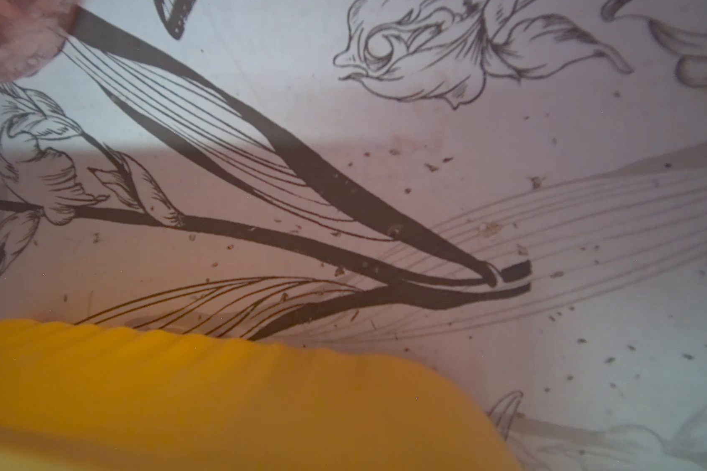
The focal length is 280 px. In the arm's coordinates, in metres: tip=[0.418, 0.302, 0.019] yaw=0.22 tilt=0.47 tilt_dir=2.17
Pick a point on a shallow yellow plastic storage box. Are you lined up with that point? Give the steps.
Shallow yellow plastic storage box: at (365, 423)
Where the gripper would land: (326, 363)
Error right in the image ≈ 0.014 m
Error up in the image ≈ 0.005 m, ignoring height (the point only appears below the landing spot because of the viewpoint)
Image right, in the arm's axes = (cos(yaw), sin(yaw)) = (cos(0.22), sin(0.22)) = (0.976, 0.218)
Image up, in the arm's axes = (-sin(yaw), cos(yaw)) = (-0.218, 0.976)
Move = error right × image right + error up × image up = 0.014 × (0.976, 0.218) + 0.005 × (-0.218, 0.976) = (0.013, 0.008) m
New position = tip + move = (0.418, 0.302) + (0.013, 0.008) = (0.431, 0.310) m
Distance to move = √(0.013² + 0.008²) = 0.015 m
Lined up (within 0.02 m)? 0.015 < 0.02, so yes
